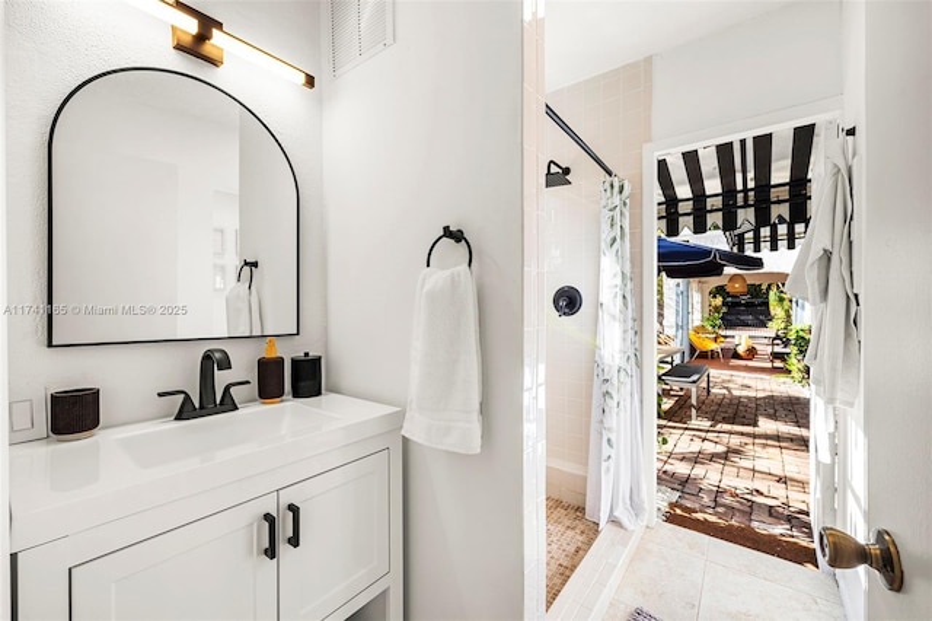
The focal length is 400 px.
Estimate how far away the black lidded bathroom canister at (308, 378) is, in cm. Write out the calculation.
Endpoints: (306, 351), (306, 398)
True size ≈ 18.3 cm
Apparent size = 398 - 351 = 47 px
Depth = focal length · true size / apparent size = 400 · 18.3 / 47 = 155.7 cm
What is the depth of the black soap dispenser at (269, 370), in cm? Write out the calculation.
Endpoints: (271, 337), (271, 403)
True size ≈ 24.9 cm
Apparent size = 403 - 337 = 66 px
Depth = focal length · true size / apparent size = 400 · 24.9 / 66 = 150.9 cm
